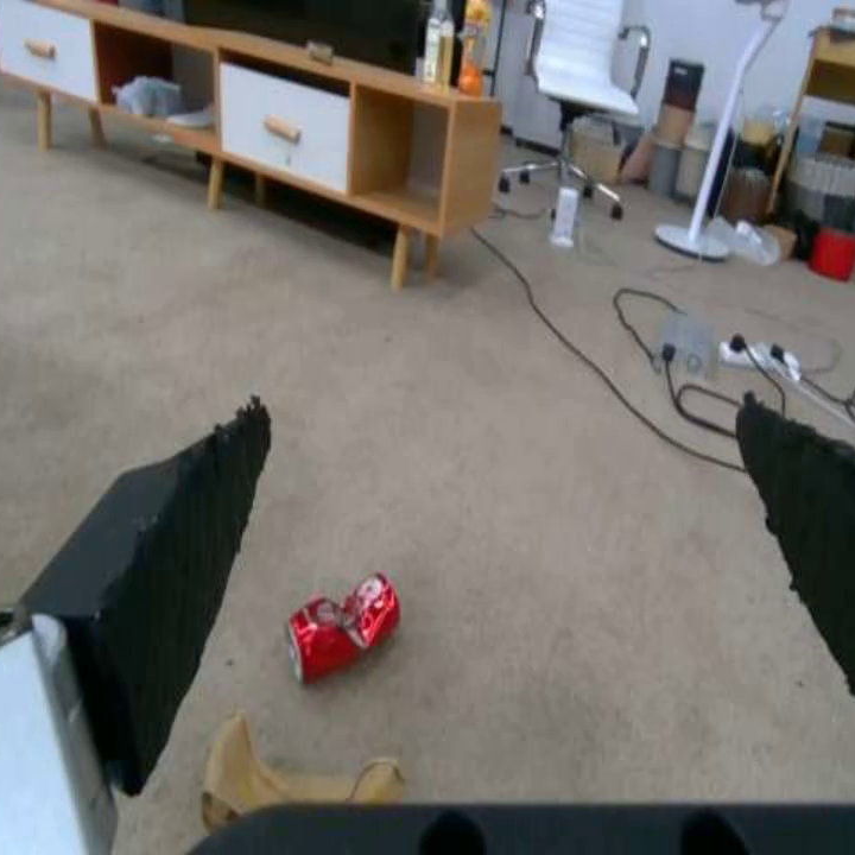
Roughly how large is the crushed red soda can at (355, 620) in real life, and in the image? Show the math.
Physical size ≈ 12.5 cm
Endpoints: (289, 651), (398, 601)
Size in pixels = sqrt((398 - 289)^2 + (651 - 601)^2) = 120 px
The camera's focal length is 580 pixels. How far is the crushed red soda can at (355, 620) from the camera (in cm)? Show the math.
Distance from the camera = focal length * physical size / size in pixels = 580 * 12.5 / 120 = 60.4 cm
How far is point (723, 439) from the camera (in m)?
1.210
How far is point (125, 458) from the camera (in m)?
0.842
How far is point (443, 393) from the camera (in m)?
1.153
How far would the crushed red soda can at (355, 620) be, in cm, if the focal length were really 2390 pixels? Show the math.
Distance from the camera = focal length * physical size / size in pixels = 2390 * 12.5 / 120 = 249.0 cm
